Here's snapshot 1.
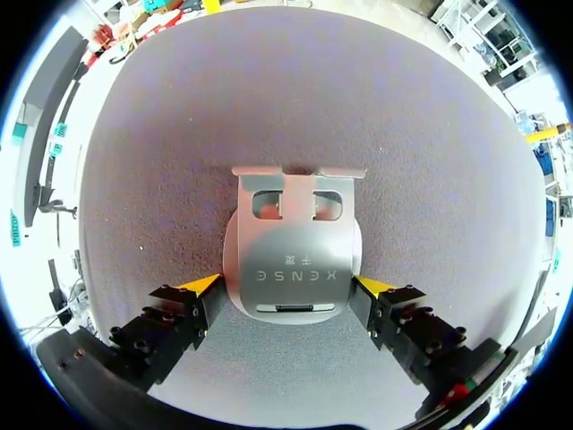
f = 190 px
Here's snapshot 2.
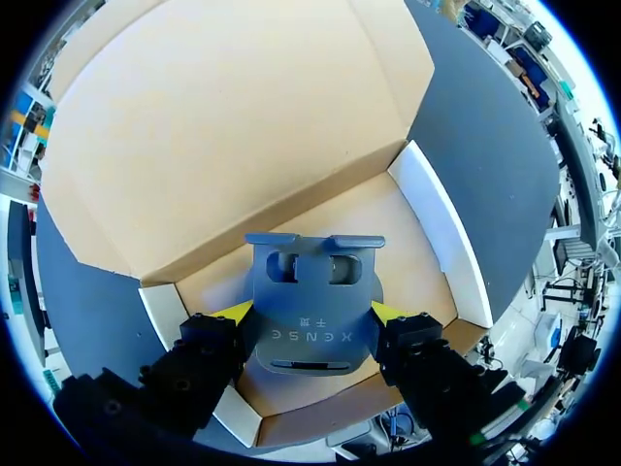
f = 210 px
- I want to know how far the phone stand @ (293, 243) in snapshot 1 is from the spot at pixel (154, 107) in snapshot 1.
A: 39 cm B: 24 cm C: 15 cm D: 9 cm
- C: 15 cm
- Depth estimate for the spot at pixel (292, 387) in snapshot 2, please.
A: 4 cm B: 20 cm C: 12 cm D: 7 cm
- C: 12 cm
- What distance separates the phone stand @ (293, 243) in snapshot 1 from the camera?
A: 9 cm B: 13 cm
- A: 9 cm
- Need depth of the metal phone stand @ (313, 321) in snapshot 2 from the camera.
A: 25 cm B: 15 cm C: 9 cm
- C: 9 cm
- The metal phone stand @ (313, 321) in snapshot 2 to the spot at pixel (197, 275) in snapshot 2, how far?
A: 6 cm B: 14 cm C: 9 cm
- C: 9 cm
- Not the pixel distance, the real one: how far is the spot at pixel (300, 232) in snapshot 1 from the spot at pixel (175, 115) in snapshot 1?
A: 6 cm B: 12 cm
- B: 12 cm
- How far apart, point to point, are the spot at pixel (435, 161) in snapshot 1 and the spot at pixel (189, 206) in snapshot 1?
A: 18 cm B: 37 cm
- A: 18 cm
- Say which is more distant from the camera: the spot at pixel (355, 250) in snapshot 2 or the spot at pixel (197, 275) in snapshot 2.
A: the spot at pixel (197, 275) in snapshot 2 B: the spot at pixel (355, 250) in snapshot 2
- A: the spot at pixel (197, 275) in snapshot 2
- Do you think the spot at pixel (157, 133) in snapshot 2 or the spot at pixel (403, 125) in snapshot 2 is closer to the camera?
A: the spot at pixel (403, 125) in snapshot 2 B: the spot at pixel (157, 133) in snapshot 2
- B: the spot at pixel (157, 133) in snapshot 2
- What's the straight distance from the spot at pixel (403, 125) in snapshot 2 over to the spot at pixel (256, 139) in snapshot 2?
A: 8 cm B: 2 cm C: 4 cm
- A: 8 cm
